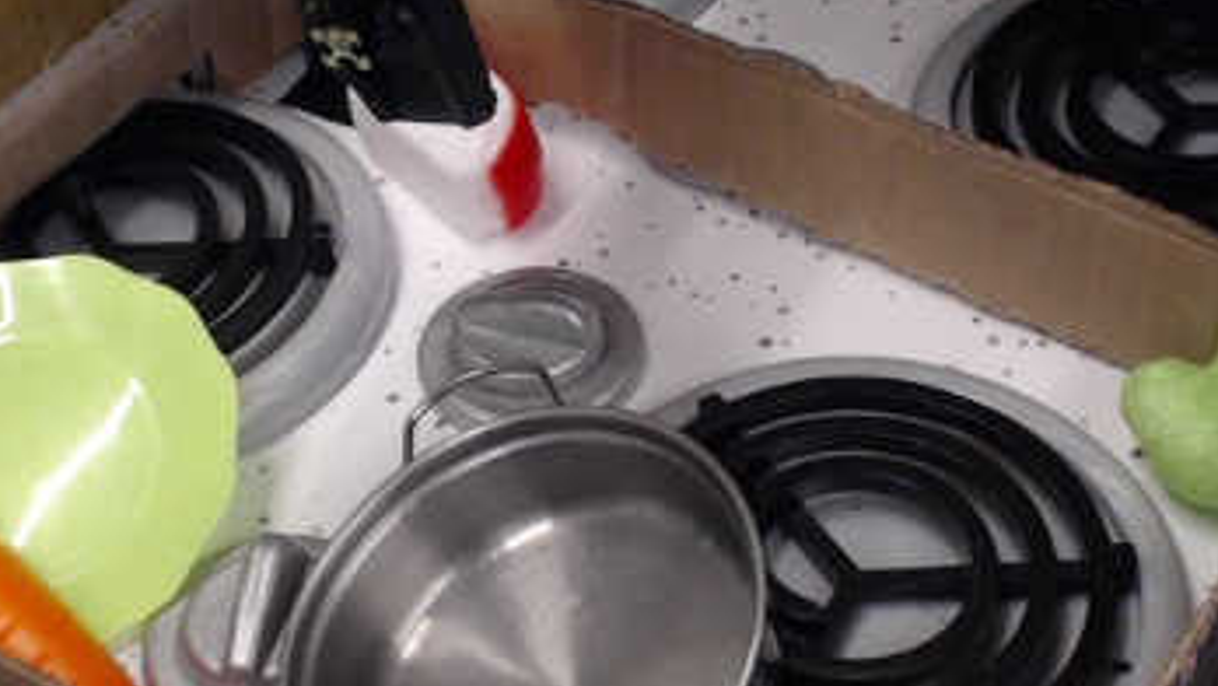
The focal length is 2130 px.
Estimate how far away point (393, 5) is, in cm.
41.2
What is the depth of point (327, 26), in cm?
40.9
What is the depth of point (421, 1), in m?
0.411
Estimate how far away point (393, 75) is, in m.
0.443
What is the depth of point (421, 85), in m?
0.444
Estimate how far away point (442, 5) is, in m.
0.418
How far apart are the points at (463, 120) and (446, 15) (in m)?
0.029
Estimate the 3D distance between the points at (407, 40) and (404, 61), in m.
0.020
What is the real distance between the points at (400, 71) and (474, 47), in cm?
1.8
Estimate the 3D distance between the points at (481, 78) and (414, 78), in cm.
1.4
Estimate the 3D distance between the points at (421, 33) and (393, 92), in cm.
3.4
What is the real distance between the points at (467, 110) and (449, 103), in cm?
0.9
